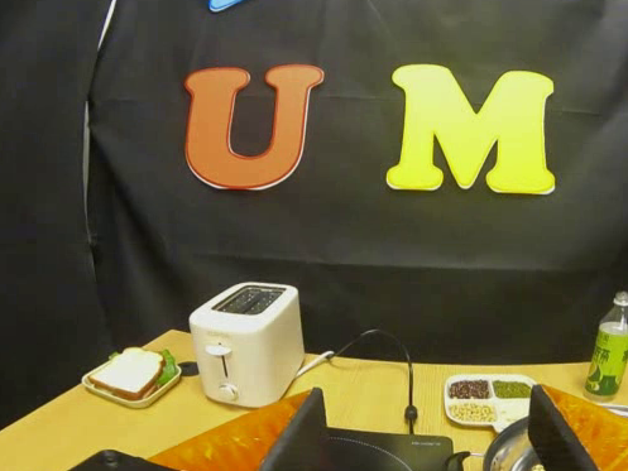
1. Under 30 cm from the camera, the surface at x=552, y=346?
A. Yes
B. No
B
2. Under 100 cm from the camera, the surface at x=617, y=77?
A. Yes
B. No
A
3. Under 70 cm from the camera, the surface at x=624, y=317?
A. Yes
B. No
A
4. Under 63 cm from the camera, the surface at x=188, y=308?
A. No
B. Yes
A
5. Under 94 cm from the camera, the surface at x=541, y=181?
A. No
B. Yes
B
